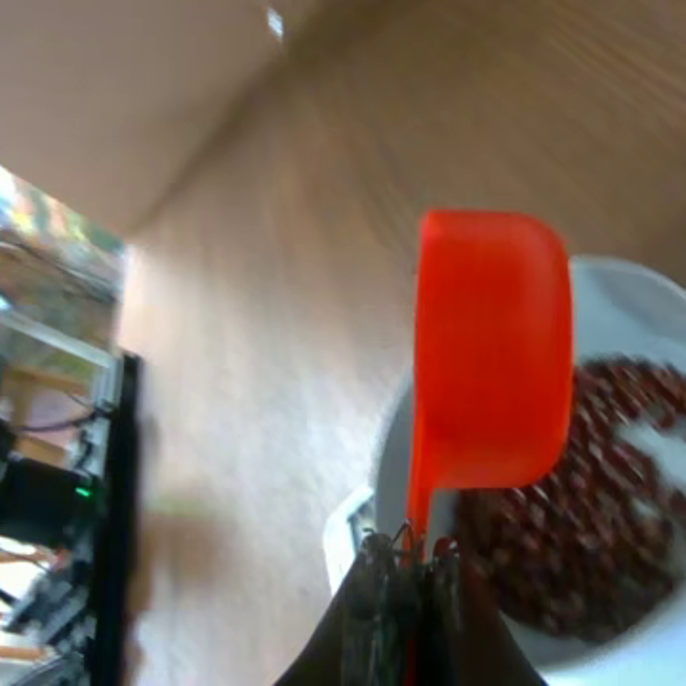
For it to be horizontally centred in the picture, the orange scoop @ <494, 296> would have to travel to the left.
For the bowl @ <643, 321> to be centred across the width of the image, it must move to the left.
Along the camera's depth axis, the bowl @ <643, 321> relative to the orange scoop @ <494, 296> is farther.
